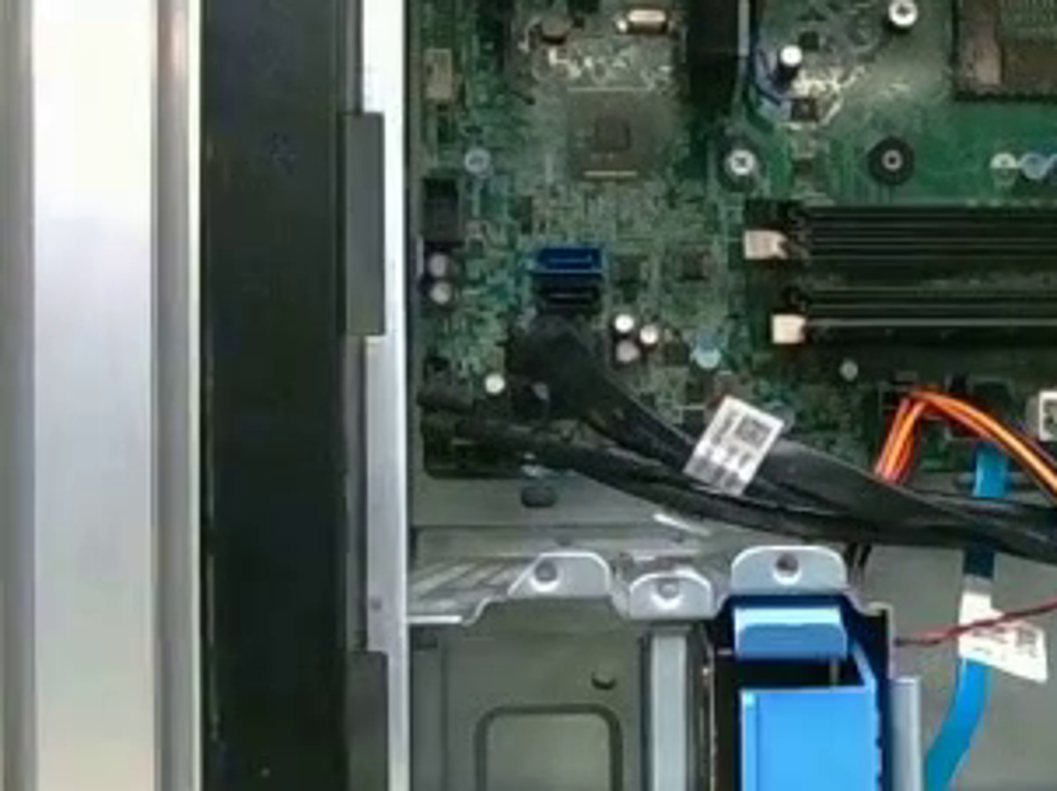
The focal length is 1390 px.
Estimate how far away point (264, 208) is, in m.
0.19
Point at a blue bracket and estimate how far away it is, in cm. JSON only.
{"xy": [810, 743], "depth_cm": 20.9}
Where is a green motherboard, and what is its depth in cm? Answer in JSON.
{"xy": [852, 201], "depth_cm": 35.4}
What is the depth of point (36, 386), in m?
0.36
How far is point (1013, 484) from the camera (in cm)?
31.6
